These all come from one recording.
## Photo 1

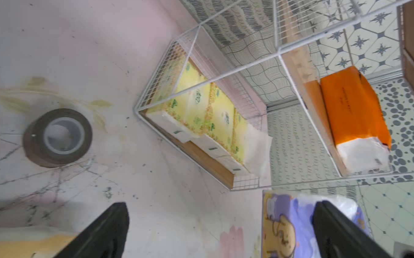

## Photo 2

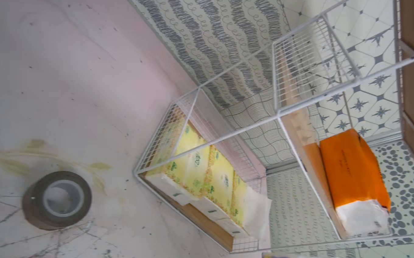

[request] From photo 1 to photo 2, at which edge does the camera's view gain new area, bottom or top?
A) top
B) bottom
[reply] A)
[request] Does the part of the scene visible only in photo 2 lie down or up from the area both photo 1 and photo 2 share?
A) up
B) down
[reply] A)
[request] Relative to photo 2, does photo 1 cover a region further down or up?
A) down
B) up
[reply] A)
